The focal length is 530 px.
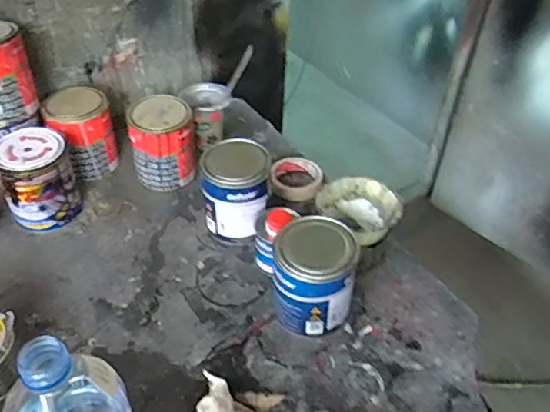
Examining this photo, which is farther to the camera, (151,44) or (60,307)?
(151,44)

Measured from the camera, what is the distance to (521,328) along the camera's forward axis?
1936 mm

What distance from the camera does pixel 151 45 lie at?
3.437 feet

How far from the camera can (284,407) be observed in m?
0.652

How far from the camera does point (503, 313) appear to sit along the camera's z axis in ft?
6.408

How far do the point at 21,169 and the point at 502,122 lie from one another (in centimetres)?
137.5

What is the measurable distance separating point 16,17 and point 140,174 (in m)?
0.329

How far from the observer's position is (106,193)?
921 millimetres

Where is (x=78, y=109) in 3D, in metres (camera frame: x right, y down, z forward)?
(-0.335, -0.164, 0.889)

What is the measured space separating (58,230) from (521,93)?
1.316 meters

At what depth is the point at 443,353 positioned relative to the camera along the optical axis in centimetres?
71.1

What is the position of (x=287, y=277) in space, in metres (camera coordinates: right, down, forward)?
(0.015, 0.089, 0.662)

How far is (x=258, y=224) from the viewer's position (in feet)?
2.542

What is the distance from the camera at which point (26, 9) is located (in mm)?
877

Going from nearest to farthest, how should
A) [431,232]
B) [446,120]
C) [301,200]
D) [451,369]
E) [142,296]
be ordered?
[451,369] < [142,296] < [301,200] < [446,120] < [431,232]

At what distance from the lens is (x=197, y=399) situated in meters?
0.657

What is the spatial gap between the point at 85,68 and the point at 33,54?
0.318 feet

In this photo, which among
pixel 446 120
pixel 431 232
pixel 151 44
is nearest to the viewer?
pixel 151 44

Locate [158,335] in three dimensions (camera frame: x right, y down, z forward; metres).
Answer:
(-0.161, 0.180, 0.727)

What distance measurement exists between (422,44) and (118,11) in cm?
148.2

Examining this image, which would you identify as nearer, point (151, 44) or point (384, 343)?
point (384, 343)

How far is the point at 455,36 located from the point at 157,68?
50.80 inches

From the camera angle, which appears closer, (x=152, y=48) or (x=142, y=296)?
(x=142, y=296)
